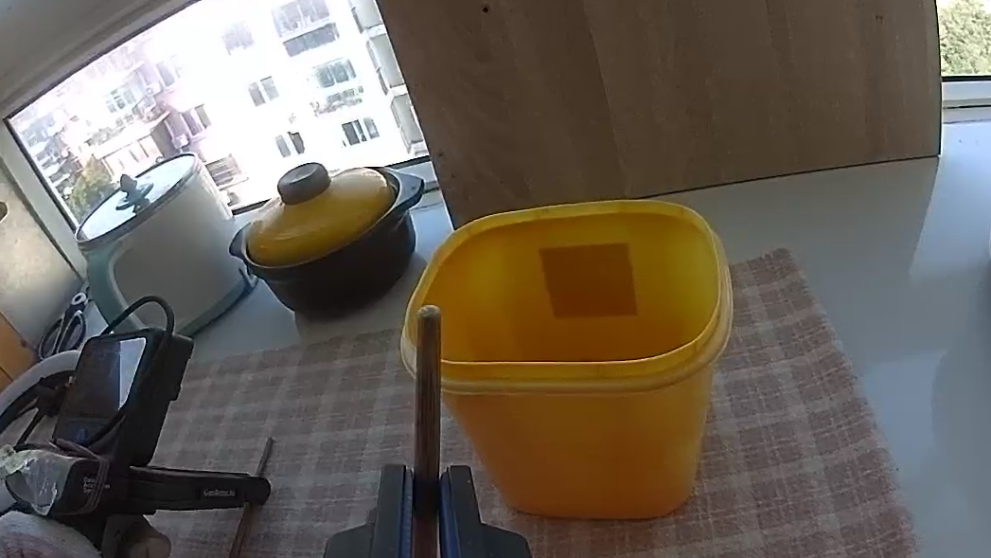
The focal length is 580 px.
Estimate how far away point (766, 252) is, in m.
0.411
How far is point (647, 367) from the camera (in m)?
0.201
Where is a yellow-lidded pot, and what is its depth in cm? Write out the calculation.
Pixel: (317, 213)
Opposite edges: (246, 243), (382, 174)
Size in pixels = √((382 - 246)² + (243 - 174)²) = 153 px
True size ≈ 14.2 cm
Distance = focal length × true size / size in pixels = 580 × 14.2 / 153 = 53.8 cm
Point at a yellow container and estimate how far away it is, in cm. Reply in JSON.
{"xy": [586, 320], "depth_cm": 33.2}
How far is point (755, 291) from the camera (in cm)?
38.4
